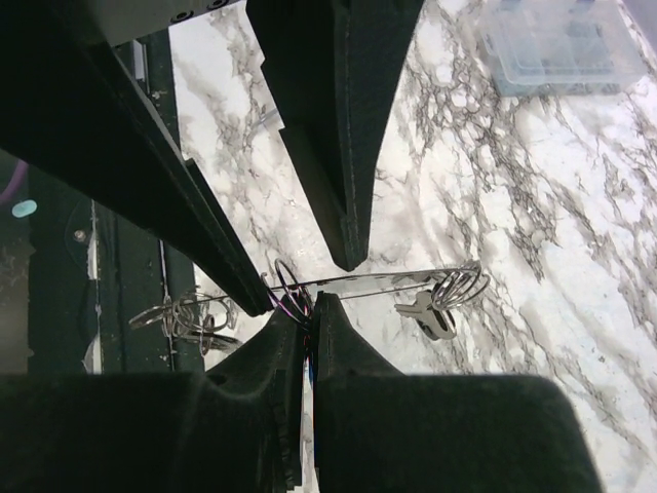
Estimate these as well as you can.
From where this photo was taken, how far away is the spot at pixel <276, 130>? About 0.482m
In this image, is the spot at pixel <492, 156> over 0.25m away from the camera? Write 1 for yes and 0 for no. 1
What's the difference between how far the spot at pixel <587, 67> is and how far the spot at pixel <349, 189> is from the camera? About 0.438m
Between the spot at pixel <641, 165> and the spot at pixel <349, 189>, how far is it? About 0.610m
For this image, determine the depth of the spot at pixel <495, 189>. About 0.493m
